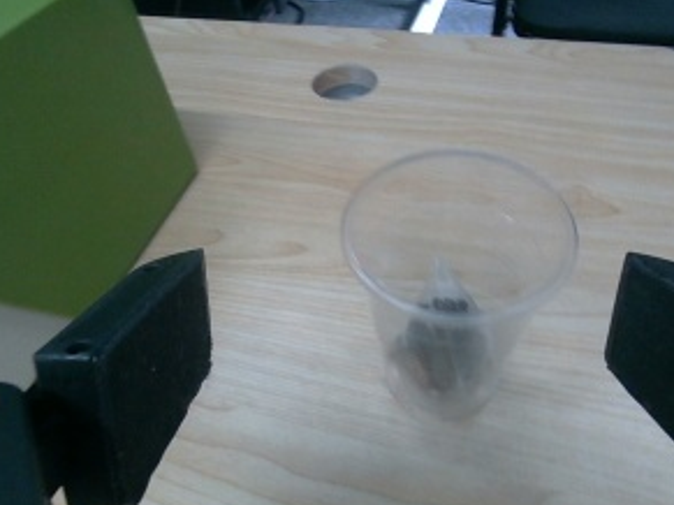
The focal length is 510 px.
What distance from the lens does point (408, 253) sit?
17.9cm

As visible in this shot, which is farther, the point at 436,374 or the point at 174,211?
the point at 174,211

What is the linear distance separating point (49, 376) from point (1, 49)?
0.584 ft

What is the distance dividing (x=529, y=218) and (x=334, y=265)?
4.87 inches

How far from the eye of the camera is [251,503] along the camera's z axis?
195mm

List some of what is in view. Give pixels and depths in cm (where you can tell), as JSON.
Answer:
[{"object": "clear plastic cup", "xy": [459, 283]}, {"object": "tea bag", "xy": [438, 339], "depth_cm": 14.3}]

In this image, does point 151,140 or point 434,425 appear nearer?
point 434,425

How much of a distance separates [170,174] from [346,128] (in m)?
0.12

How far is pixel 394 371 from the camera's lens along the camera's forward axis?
18.8cm

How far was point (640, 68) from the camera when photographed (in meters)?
0.36

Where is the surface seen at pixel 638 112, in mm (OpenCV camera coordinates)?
(201, -93, 326)

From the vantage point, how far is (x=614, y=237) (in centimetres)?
25.9

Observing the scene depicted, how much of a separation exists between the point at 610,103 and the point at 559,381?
0.719ft

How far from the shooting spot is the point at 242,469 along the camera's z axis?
0.667 feet

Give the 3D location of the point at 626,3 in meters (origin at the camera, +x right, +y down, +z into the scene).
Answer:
(0.461, -0.396, 0.778)

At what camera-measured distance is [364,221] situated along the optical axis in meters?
0.16

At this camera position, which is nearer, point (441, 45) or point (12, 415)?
point (12, 415)

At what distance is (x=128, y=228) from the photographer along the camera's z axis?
0.27 meters
